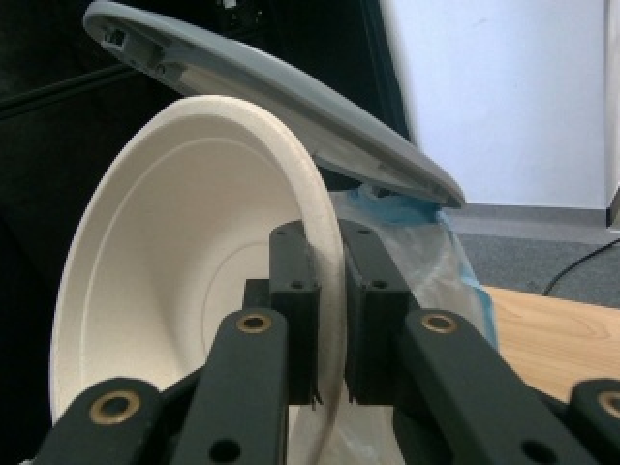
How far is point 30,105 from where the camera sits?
0.983 m

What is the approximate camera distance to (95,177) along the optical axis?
1.153 meters

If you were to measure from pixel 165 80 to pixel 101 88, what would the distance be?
1099 mm

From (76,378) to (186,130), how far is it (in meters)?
0.119

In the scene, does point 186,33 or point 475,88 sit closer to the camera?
point 186,33

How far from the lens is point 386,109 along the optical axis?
1.548 meters

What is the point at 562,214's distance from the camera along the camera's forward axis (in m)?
1.691

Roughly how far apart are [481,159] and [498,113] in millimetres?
205

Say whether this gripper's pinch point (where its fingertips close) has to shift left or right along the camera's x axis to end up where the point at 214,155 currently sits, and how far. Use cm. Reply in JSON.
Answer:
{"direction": "left", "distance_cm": 4.2}

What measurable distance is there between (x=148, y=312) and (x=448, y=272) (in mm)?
149

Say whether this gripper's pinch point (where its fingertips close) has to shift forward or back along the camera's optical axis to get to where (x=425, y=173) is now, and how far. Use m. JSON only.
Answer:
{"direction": "forward", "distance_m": 0.073}

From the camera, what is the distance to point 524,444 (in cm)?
4.9

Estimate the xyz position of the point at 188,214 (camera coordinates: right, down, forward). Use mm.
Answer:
(-56, -9, 193)

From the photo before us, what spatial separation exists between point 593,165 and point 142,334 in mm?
1771

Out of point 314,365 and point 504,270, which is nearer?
point 314,365

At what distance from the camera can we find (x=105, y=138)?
1157 mm

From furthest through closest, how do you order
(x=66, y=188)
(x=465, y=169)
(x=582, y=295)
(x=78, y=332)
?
(x=465, y=169) → (x=582, y=295) → (x=66, y=188) → (x=78, y=332)

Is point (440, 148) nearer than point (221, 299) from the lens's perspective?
No

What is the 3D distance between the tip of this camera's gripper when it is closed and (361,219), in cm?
17.7

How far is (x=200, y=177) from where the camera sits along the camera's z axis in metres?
0.182

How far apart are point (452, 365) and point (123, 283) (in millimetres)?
174

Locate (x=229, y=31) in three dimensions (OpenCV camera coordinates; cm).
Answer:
(-26.1, -64.9, 134.4)

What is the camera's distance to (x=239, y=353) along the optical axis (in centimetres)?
6.3

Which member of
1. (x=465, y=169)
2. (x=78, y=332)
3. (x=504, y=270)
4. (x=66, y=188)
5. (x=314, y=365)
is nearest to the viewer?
(x=314, y=365)

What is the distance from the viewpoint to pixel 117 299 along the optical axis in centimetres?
19.5

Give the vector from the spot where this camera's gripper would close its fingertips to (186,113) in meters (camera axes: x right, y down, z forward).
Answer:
(-0.050, -0.053, 0.048)

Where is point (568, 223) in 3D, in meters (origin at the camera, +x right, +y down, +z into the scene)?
(1.003, -0.034, 1.695)
